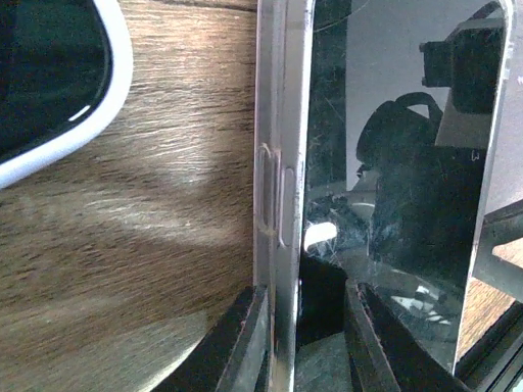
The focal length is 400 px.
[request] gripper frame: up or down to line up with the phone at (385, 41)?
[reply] up
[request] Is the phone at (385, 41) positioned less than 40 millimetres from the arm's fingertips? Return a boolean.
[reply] false
